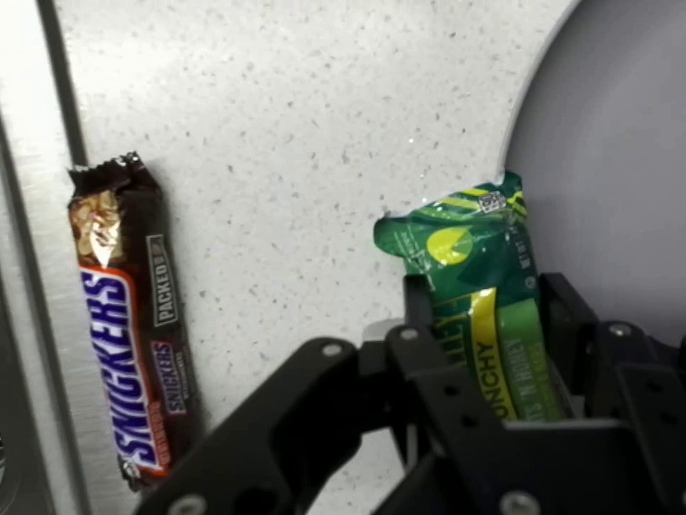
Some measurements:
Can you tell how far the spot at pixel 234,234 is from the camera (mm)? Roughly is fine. 224
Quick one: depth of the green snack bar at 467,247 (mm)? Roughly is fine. 157
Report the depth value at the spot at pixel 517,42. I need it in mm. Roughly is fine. 201
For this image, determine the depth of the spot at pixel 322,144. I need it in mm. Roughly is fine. 215
